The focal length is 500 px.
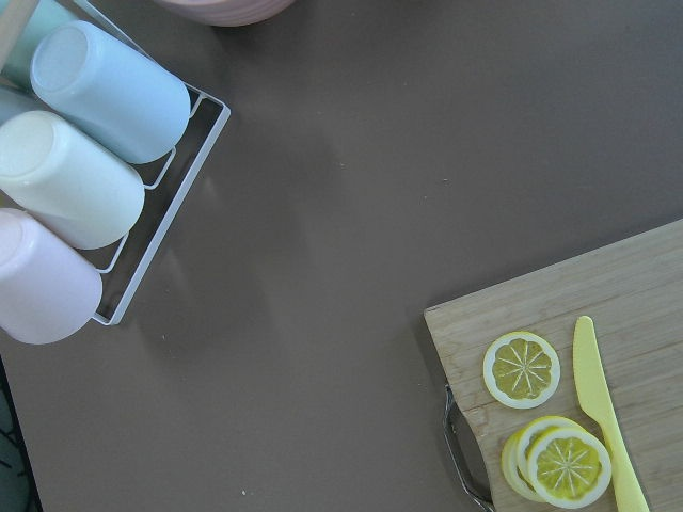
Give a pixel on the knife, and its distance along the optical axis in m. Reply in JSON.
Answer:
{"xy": [603, 417], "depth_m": 0.370}

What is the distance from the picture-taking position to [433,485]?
40.4cm

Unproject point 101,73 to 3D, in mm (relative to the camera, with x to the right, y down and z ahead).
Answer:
(-149, -115, 308)

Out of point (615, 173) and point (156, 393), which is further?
point (156, 393)

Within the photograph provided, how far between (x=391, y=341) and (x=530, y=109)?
230 mm

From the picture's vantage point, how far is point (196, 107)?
17.87 inches

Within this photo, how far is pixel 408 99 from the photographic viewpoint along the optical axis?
43.6cm

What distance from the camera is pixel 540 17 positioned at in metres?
0.42

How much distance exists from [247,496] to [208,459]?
0.05 m

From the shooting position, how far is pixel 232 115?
46.0cm

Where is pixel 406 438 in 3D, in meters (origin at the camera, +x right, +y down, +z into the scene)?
(0.054, 0.150, 0.411)

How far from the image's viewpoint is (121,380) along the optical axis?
45.4 cm

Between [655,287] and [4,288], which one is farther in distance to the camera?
[655,287]

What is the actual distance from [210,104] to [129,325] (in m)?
0.22

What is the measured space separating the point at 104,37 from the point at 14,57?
0.08 m

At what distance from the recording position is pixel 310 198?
0.44 metres

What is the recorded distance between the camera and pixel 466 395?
39.0 cm

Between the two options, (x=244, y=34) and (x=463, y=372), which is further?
(x=244, y=34)
